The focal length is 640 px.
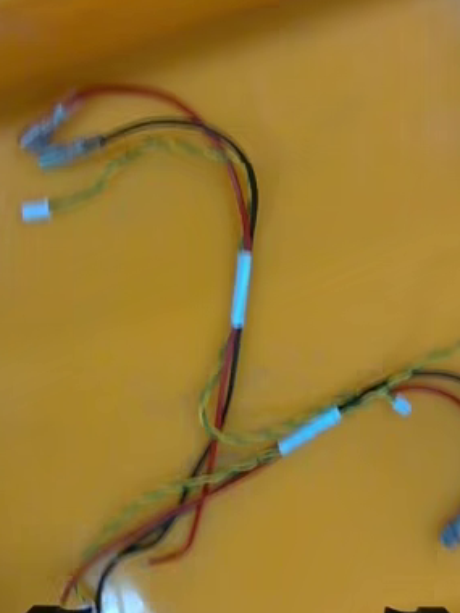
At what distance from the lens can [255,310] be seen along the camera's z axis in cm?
20.9

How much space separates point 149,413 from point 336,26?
136 mm

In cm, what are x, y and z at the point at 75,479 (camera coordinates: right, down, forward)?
(-5.4, 6.1, 22.3)

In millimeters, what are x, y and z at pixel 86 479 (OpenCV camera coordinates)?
(-50, 61, 223)

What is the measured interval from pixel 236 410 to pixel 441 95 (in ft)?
0.394

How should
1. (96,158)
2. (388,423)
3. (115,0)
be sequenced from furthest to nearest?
(388,423) → (96,158) → (115,0)

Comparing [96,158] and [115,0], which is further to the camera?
[96,158]

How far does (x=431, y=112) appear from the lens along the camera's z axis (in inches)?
7.66

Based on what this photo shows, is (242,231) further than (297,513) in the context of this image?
No

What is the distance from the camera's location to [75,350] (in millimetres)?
212

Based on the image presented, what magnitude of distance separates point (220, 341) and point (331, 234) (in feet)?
0.164

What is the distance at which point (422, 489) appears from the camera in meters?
0.226

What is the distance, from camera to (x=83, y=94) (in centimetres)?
19.1

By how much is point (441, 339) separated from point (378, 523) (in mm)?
72

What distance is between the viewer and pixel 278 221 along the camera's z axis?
202 millimetres

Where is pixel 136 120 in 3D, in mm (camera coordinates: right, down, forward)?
(-28, -56, 194)

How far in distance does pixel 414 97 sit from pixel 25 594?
22.0cm

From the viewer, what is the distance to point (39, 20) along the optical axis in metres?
0.145

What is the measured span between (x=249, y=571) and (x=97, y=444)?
0.244 ft

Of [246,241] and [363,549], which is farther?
[363,549]

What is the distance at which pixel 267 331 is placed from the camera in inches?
8.30

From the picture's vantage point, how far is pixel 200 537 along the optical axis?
23.0cm

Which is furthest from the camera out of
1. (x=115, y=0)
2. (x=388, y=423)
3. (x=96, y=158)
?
(x=388, y=423)
